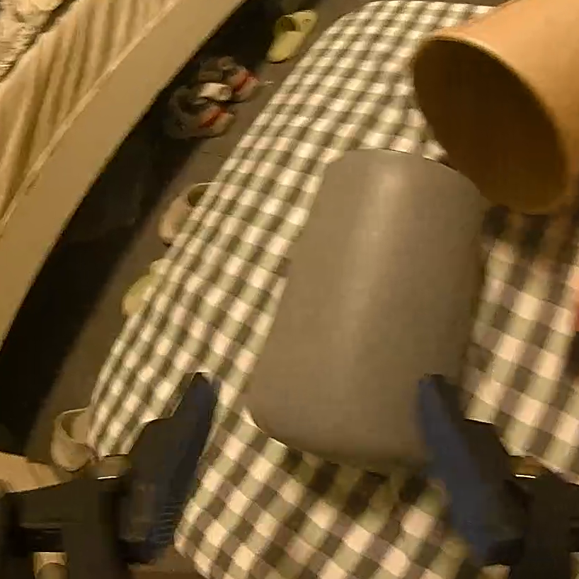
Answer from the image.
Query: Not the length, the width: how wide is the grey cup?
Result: The grey cup is approximately 63 millimeters in width.
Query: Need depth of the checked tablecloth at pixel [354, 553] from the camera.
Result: From where the picture was taken, the checked tablecloth is about 147 millimeters away.
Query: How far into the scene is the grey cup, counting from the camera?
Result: From the viewpoint of this photo, the grey cup is 123 millimeters away.
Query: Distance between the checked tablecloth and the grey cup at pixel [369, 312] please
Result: In the real scene, the checked tablecloth and the grey cup are separated by 103 millimeters, point to point.
